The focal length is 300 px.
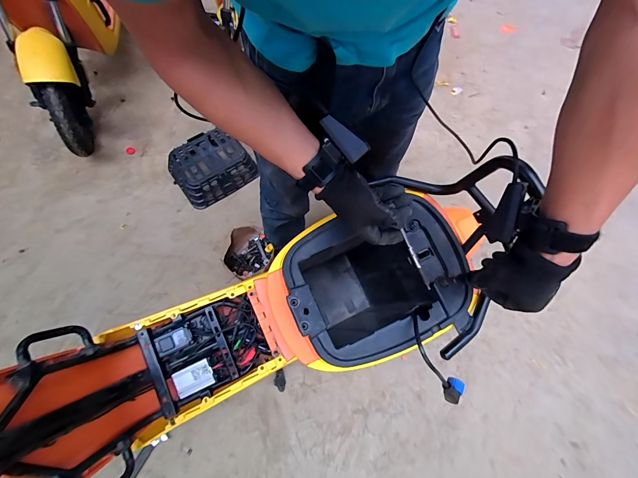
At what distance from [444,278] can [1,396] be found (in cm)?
82.7

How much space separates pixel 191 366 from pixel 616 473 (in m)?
1.322

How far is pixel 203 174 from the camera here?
44.51 inches

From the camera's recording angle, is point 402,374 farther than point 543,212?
Yes

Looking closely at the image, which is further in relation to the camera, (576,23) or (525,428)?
(576,23)

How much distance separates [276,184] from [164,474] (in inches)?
37.45

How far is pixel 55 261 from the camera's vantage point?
1.128 metres

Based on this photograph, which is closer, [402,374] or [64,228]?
[402,374]

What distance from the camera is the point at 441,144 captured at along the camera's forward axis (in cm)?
137.1

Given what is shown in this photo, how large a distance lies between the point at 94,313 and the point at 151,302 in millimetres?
190

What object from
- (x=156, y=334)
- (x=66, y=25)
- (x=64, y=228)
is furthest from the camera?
(x=64, y=228)

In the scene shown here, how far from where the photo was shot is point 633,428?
97.4 cm

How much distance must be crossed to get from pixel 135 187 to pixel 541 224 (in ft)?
4.461

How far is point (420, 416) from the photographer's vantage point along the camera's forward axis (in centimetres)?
97.7

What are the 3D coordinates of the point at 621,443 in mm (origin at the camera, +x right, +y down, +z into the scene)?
(966, 653, 958)

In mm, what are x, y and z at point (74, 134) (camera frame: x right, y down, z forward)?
(-871, -372, 1066)

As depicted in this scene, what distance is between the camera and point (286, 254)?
0.527 m

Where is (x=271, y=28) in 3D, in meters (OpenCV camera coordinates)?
(-0.059, -0.259, 0.368)

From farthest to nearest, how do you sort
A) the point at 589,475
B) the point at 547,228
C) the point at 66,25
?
the point at 66,25
the point at 589,475
the point at 547,228

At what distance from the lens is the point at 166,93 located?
1.386m

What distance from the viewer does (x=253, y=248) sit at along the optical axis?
115.4 cm

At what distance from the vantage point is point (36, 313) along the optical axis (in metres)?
1.051

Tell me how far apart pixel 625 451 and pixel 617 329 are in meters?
0.404
